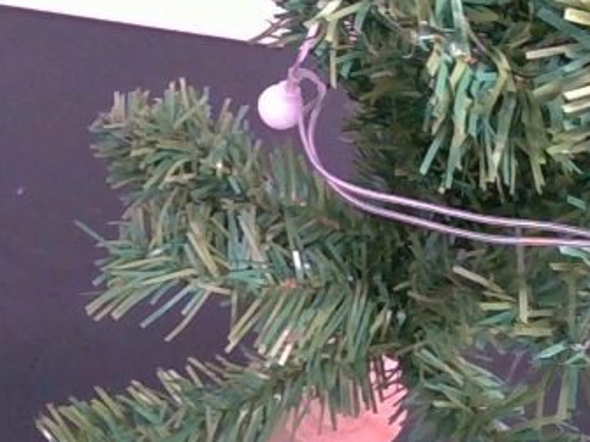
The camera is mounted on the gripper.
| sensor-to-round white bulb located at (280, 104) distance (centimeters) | 23.0 |
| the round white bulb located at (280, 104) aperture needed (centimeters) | 1.5 |
